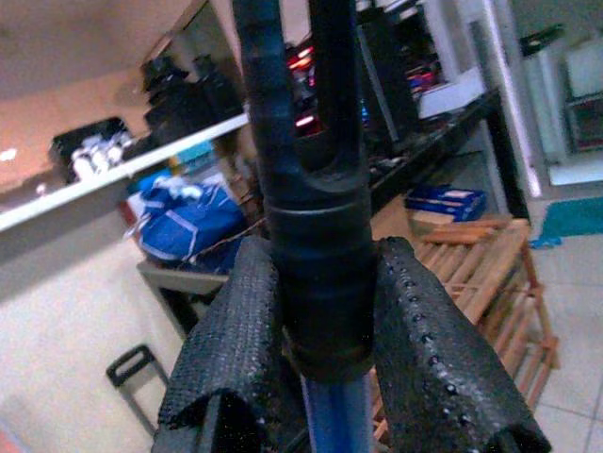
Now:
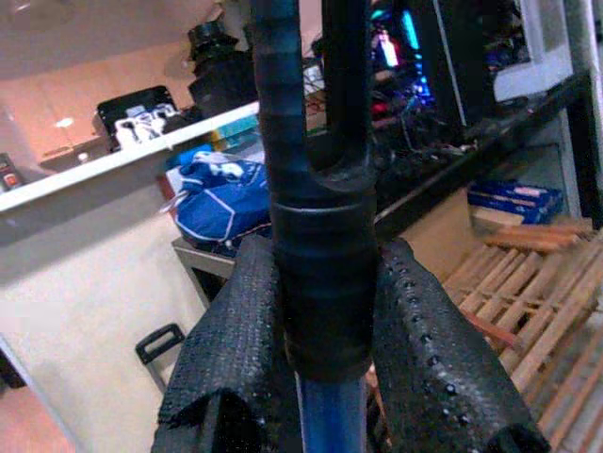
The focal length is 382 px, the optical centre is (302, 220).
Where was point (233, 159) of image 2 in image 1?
[191, 182]
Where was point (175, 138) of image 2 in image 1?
[135, 165]
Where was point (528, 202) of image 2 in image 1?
[456, 203]
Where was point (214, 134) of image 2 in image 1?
[172, 160]
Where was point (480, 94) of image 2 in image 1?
[405, 114]
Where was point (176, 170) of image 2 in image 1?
[137, 196]
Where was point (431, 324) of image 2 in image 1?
on the gripper
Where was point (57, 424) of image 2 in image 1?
out of view
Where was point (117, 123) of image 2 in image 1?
[73, 154]
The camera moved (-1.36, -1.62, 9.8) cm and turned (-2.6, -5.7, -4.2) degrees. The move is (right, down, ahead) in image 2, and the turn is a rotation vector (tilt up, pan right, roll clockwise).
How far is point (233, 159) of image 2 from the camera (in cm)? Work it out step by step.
Same point in image 1: (191, 182)
Lens distortion: small
Corrected for the turn = (191, 182) rotated by (2.6, 5.7, 4.2) degrees = (234, 159)
Shift in x = 234 - 233 = 1 px, too small to triangulate
Depth ≈ 110.1 cm
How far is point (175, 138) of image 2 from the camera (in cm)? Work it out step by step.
Same point in image 1: (135, 165)
Lens distortion: small
Corrected for the turn = (135, 165) rotated by (2.6, 5.7, 4.2) degrees = (182, 139)
Shift in x = 182 - 175 = 7 px, too small to triangulate
Depth ≈ 107.5 cm
